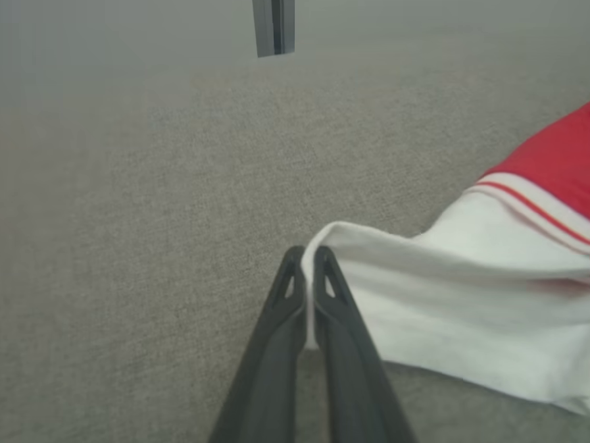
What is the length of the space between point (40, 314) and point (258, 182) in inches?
4.42

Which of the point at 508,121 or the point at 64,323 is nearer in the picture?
the point at 64,323

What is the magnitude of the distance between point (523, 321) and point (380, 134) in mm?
133

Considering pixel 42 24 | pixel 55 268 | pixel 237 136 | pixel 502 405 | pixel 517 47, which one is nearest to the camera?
pixel 502 405

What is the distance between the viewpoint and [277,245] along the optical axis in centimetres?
15.1

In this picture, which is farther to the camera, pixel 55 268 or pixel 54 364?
pixel 55 268

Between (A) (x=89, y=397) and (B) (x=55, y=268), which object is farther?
(B) (x=55, y=268)

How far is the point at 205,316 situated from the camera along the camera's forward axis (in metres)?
0.130

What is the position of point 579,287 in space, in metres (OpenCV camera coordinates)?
(0.114, 0.026, 0.119)

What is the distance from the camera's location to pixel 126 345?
0.410 feet

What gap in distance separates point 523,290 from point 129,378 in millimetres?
152

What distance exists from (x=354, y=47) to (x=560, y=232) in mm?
268

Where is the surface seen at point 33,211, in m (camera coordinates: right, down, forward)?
(-0.136, -0.005, 0.173)

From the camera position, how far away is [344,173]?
7.11 inches

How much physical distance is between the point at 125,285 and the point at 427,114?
8.12 inches

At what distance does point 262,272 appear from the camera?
0.465 ft

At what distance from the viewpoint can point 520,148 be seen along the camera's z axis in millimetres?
161

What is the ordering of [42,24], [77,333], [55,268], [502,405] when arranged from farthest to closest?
1. [42,24]
2. [55,268]
3. [77,333]
4. [502,405]

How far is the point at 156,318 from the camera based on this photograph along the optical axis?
131 mm

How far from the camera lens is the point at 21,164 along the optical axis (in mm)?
203

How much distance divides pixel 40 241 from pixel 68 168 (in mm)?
56

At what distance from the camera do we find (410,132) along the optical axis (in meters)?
0.204

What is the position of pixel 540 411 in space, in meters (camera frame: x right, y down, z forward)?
(0.089, 0.069, 0.107)
